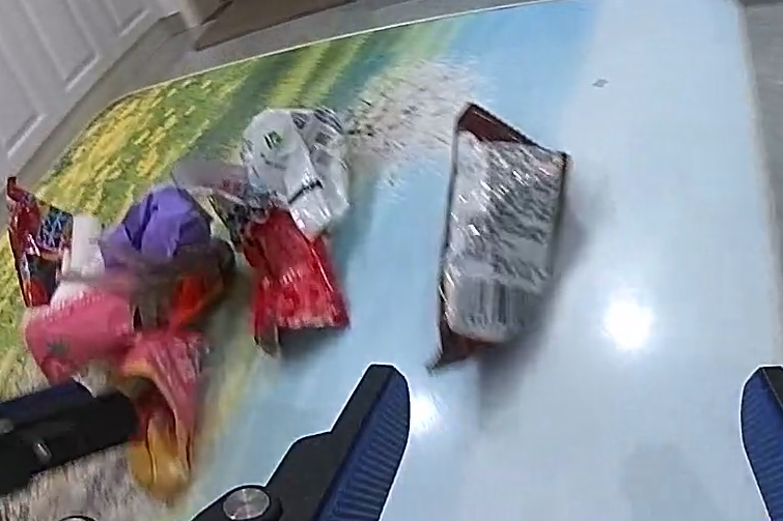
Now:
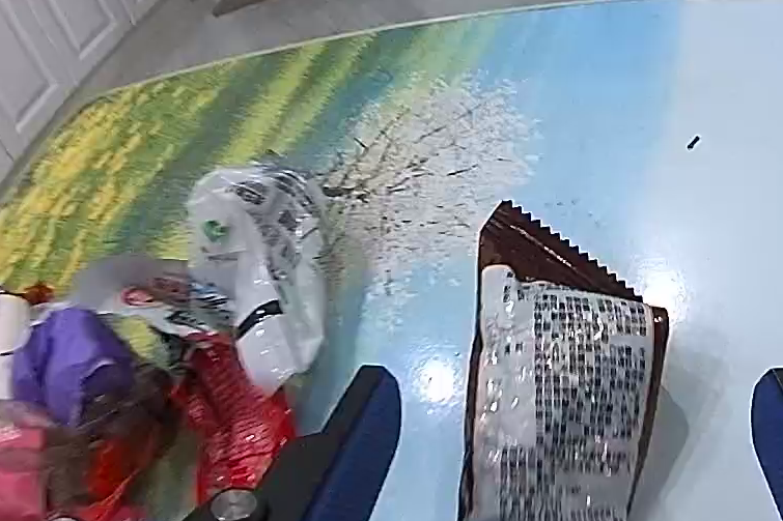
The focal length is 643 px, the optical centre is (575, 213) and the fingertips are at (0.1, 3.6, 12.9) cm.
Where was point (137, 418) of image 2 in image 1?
[210, 266]
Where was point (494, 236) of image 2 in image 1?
[464, 120]
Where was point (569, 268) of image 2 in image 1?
[509, 136]
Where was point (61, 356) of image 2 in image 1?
[160, 214]
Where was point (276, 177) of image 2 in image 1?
[315, 110]
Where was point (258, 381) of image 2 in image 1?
[302, 232]
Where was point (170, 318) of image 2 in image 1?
[236, 203]
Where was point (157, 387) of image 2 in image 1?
[224, 249]
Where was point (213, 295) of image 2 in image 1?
[265, 191]
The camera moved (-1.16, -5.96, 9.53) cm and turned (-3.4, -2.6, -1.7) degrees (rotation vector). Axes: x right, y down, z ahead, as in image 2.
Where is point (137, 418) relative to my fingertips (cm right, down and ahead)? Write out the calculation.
Match in image 1: (210, 266)
Lens distortion: too large to triangulate
Depth ≈ 15.3 cm
Right of the camera ≈ -13.2 cm
Down from the camera ≈ 6.2 cm
From the fingertips = (right, down, depth) - fingertips = (-13.2, 6.2, 15.3) - (0.1, 3.6, 12.9) = (-13.3, 2.6, 2.4) cm
Is that point where the fingertips would close? no
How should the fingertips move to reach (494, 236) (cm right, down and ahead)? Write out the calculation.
Match in image 1: (464, 120)
Lens distortion: small
With the camera's turn undone = (464, 120) rotated by (3.4, 2.6, 1.7) degrees = (496, 79)
Shift in y = 79 - 236 = -157 px
Pixels from centre = 79 - 213 = -134 px
Depth = (focal length * move down - pixels from centre * move ahead) / shift = (643 * (-5.96) - (-134) * 9.53) / (-157) = (-3832.28 - (-1277.02)) / (-157) = -2555.26 / (-157) = 16.3 cm
Right of the camera = (x - centre x) * depth / focal length = (494 - 575) * 16.3 / 643 = -2.1 cm
Down from the camera = (y - centre y) * depth / focal length = (236 - 213) * 16.3 / 643 = 0.6 cm
From the fingertips = (right, down, depth) - fingertips = (-2.1, 0.6, 16.3) - (0.1, 3.6, 12.9) = (-2.2, -3.0, 3.4) cm
Is that point where the fingertips would close? no
